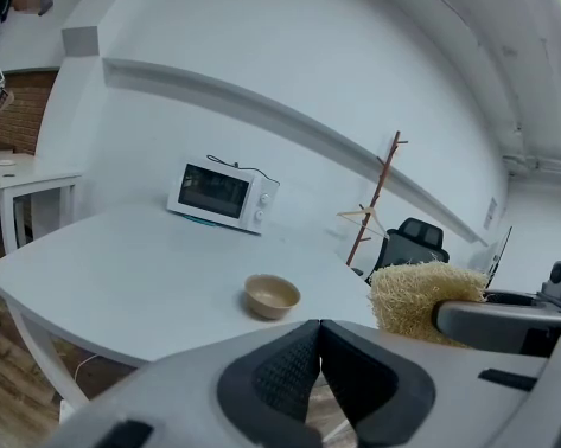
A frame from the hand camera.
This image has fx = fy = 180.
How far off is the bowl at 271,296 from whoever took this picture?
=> It's about 0.385 m away.
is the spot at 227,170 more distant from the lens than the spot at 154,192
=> no
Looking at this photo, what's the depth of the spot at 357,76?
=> It's 1.005 m away.
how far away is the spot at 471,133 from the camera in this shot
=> About 1.313 m from the camera.
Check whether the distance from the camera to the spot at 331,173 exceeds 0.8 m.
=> yes
